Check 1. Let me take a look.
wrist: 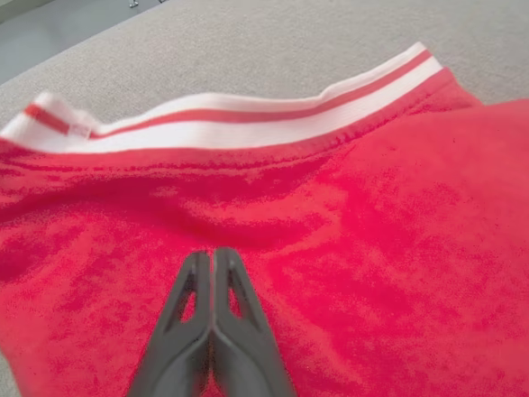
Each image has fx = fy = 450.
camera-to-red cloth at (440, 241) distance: 127mm
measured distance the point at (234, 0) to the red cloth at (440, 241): 390mm
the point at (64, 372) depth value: 109mm
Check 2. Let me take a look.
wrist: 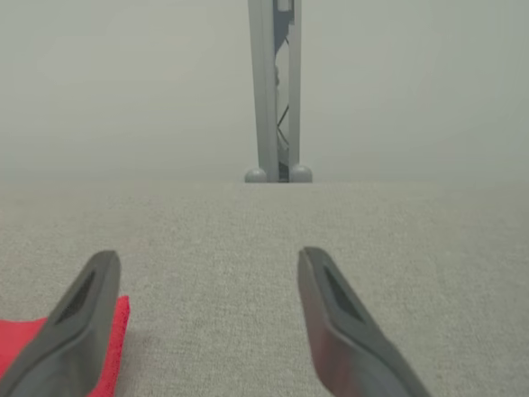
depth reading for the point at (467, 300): 318mm
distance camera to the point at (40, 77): 710mm
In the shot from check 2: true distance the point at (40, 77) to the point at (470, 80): 669mm
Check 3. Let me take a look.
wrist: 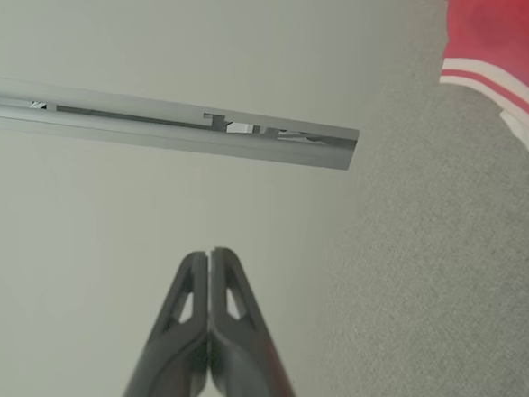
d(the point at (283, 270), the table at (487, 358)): 627mm
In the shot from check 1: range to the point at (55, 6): 1830mm
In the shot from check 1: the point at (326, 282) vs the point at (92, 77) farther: the point at (92, 77)
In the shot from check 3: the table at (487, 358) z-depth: 230mm
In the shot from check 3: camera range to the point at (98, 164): 732mm
